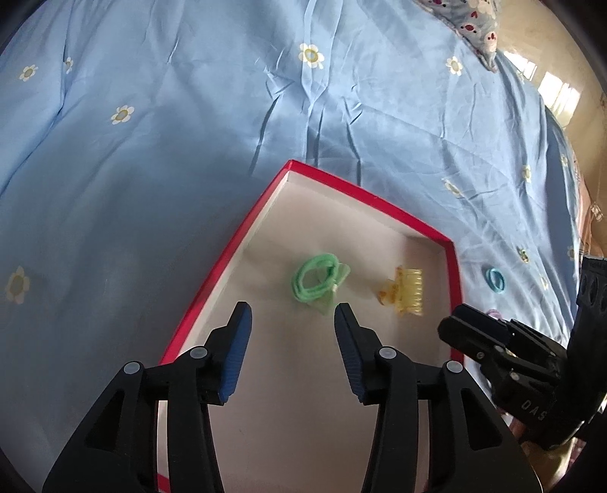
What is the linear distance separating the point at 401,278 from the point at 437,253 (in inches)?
4.09

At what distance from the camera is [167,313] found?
146mm

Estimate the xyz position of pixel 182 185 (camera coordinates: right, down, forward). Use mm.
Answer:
(-119, -69, 226)

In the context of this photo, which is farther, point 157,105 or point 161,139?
point 157,105

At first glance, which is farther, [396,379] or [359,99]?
[359,99]

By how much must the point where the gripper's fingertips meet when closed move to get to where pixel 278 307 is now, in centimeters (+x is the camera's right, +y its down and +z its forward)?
(-1.0, 0.7, 3.6)

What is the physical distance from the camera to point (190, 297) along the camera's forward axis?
15.7 cm

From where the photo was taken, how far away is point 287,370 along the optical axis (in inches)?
5.60

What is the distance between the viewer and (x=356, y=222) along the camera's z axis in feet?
0.777

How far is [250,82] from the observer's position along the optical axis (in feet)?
0.961

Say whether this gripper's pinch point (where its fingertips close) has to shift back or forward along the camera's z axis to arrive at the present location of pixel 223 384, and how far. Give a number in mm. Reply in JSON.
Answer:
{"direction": "back", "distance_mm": 63}

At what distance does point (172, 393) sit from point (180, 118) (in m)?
0.365

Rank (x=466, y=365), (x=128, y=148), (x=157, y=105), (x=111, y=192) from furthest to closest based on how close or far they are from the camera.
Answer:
(x=157, y=105), (x=128, y=148), (x=111, y=192), (x=466, y=365)

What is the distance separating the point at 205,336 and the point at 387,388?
11.9 cm

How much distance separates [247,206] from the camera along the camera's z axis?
22.4 centimetres

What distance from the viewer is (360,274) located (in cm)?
20.2

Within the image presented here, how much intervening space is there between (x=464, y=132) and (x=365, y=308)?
1.458 feet

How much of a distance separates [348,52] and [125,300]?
1.500ft

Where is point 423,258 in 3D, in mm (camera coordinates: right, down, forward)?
(146, 9, 233)

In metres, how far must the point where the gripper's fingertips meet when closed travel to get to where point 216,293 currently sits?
0.058

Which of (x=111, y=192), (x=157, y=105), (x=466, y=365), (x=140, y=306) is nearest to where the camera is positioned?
(x=140, y=306)

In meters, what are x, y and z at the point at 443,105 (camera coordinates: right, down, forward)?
(0.301, -0.288, 0.328)

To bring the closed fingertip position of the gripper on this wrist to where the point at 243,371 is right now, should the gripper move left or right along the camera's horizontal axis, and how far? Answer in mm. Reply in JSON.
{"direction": "left", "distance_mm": 32}

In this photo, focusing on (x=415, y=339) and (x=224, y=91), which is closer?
(x=415, y=339)

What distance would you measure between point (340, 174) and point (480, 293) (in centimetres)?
24.3

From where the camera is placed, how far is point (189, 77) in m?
0.276

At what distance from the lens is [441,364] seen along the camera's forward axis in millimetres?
163
